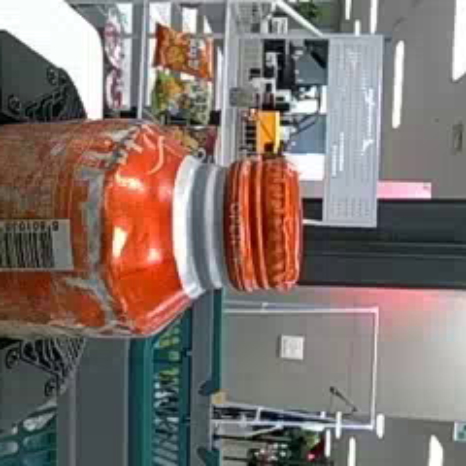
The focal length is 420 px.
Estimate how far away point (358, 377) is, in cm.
227.1
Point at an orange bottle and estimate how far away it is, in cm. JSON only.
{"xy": [70, 228], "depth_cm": 11.7}
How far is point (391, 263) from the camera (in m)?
1.560
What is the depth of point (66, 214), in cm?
11.8
